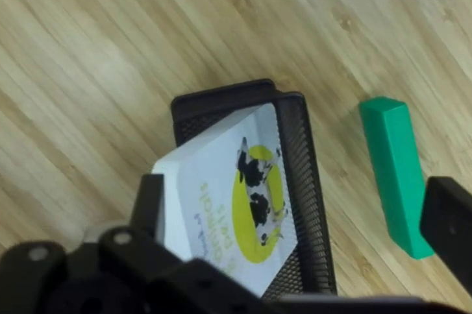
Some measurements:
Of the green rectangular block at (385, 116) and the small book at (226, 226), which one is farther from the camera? green rectangular block
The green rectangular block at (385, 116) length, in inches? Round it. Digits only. 4
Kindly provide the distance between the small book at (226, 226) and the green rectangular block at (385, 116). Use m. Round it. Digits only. 0.11
